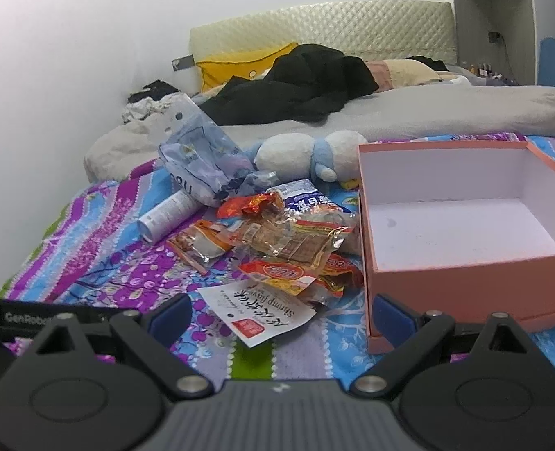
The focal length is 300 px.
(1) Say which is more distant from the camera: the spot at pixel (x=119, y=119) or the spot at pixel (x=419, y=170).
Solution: The spot at pixel (x=119, y=119) is the farther one.
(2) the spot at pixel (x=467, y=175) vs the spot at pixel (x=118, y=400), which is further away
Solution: That's the spot at pixel (x=467, y=175).
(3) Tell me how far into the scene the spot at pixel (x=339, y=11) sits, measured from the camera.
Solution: Its depth is about 1565 millimeters.
